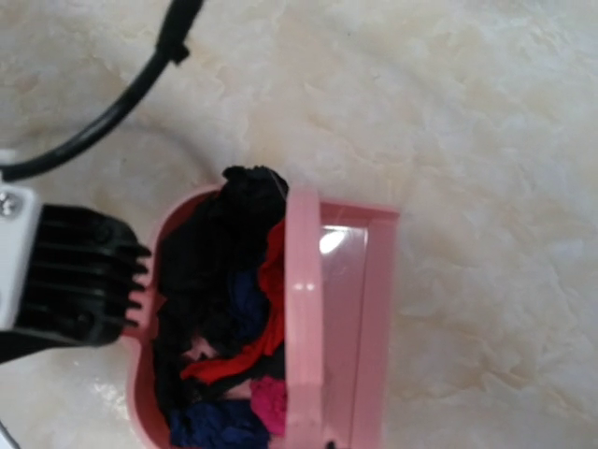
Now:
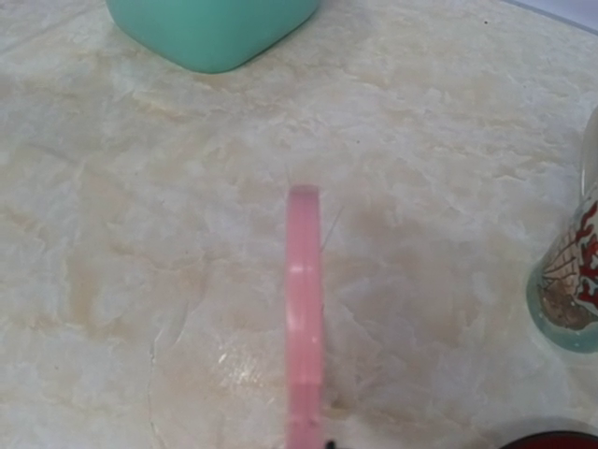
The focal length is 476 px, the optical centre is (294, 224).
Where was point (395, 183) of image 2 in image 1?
out of view
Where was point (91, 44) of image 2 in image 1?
out of view
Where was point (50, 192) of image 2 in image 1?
[240, 27]
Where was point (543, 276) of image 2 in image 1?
out of view
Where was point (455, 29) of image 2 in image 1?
out of view
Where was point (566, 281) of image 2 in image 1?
out of view
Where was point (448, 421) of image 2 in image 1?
out of view
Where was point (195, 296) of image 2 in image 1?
[396, 201]
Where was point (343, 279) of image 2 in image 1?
[558, 234]
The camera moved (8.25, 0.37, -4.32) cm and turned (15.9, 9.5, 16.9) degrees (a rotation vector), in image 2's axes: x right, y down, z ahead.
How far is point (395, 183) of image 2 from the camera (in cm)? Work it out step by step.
Match in image 1: out of view, so can't triangulate
Depth ≈ 35.5 cm
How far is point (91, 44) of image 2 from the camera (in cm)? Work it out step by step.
Match in image 1: out of view, so can't triangulate
Depth ≈ 44.6 cm
